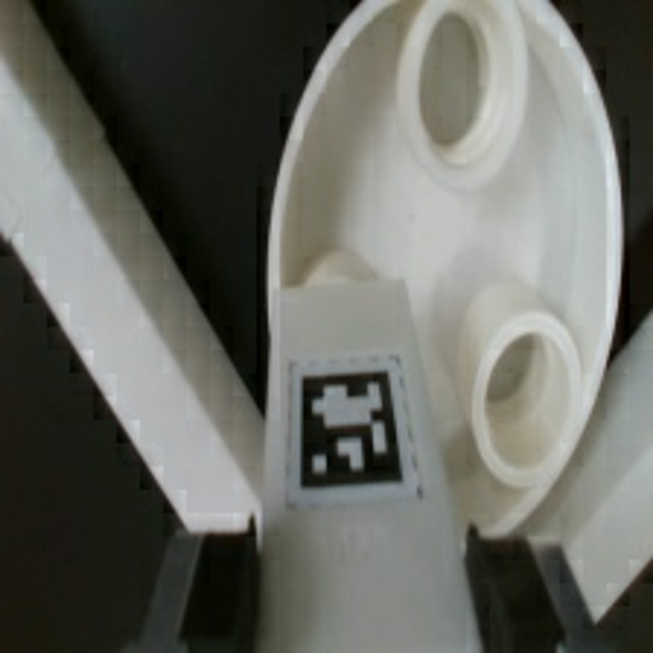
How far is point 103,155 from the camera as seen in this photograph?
14.4 cm

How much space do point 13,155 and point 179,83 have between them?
4.9 centimetres

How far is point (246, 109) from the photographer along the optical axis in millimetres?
153

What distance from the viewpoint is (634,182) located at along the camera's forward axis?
0.157 metres

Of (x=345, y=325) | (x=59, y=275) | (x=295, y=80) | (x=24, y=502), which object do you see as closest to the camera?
(x=345, y=325)

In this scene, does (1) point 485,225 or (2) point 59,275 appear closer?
(2) point 59,275

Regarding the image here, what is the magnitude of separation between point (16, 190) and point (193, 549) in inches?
3.70

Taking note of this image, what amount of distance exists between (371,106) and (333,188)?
0.060 feet

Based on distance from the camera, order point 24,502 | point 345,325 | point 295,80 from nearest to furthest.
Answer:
point 345,325, point 295,80, point 24,502

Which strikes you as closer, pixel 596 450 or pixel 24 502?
pixel 596 450

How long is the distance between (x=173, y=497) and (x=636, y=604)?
18.2 cm

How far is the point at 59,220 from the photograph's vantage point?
128 mm

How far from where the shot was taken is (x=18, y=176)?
4.95 inches

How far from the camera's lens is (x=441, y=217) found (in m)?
0.151

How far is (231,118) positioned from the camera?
6.05 inches

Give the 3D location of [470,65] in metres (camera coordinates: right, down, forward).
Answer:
(0.044, -0.045, 0.145)

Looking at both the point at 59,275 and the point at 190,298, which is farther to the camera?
the point at 190,298

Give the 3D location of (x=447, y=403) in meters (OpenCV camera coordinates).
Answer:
(0.041, 0.016, 0.161)

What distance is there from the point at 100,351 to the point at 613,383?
16.6 cm

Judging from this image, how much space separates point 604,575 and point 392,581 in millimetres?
111

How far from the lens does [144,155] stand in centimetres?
15.6

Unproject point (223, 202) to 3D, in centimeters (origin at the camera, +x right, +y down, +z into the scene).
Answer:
(-3.7, -2.3, 15.8)

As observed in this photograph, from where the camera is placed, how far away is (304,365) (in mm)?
93
